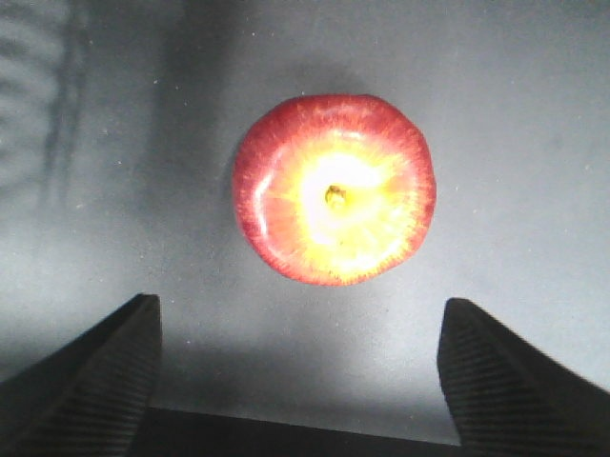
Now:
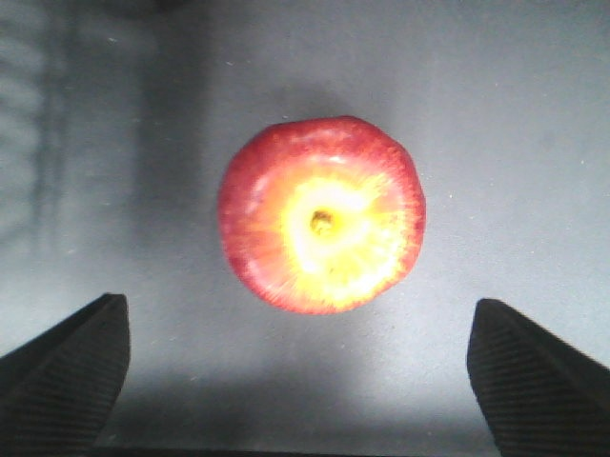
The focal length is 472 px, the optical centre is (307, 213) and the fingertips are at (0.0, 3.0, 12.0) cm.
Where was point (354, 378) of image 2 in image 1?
[344, 356]
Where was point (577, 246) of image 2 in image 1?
[572, 248]
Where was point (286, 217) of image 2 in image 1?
[302, 187]
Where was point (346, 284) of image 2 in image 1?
[354, 257]
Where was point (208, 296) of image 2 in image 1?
[210, 262]
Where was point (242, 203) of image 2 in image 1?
[261, 169]
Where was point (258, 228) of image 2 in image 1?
[274, 196]
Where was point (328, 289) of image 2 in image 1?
[336, 261]
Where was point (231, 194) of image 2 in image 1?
[250, 160]
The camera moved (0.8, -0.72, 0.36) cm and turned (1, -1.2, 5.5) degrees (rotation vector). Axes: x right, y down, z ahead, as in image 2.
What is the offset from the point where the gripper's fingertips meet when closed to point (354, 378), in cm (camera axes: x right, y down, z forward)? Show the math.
Match in image 1: (344, 356)
Lens distortion: small
With the camera's turn undone = (344, 356) rotated by (-1, 1.2, -5.5) degrees = (368, 361)
Disparity in y = 361 − 378 = -17 px
Pixels from centre = 361 − 213 = 148 px
Depth = (focal length × move down − pixels from centre × move ahead) ÷ disparity = (472 × (-0.72) − 148 × 0.36) ÷ (-17) = (-339.84 − 53.28) ÷ (-17) = -393.12 ÷ (-17) = 23.1 cm
Right of the camera = (x − centre x) × depth ÷ focal length = (354 − 307) × 23.1 ÷ 472 = 2.3 cm
Down from the camera = (y − centre y) × depth ÷ focal length = (378 − 213) × 23.1 ÷ 472 = 8.1 cm
From the fingertips = (right, down, depth) − fingertips = (2.3, 8.1, 23.1) − (0.0, 3.0, 12.0) = (2.3, 5.1, 11.1) cm
Between the fingers? no
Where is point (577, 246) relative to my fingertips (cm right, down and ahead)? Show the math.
Match in image 1: (572, 248)
Lens distortion: small, but the parallax is too slight for a reliable depth
Depth by eye ≈ 22.7 cm
Right of the camera ≈ 12.8 cm
Down from the camera ≈ 1.6 cm
From the fingertips = (right, down, depth) − fingertips = (12.8, 1.6, 22.7) − (0.0, 3.0, 12.0) = (12.8, -1.4, 10.7) cm
Between the fingers? no
